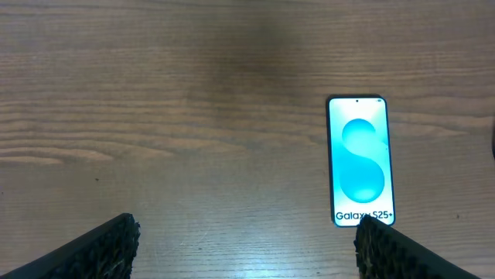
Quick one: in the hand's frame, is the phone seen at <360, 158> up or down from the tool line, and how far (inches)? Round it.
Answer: In the end effector's frame, the vertical correction needed to align with the phone seen at <360, 158> is 3 inches down.
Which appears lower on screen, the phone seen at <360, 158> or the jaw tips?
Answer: In the picture, the jaw tips appear lower than the phone seen at <360, 158>.
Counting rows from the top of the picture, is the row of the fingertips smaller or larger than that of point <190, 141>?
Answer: The row number is larger for the fingertips.
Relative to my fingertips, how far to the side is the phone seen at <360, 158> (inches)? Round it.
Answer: The left/right gap between the gripper fingers and the phone seen at <360, 158> measures 5 inches to the right.
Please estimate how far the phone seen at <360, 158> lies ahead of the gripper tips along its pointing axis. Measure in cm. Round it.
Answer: Counting only the direction the gripper points, the phone seen at <360, 158> is ahead of the jaw tips by 19 centimetres.
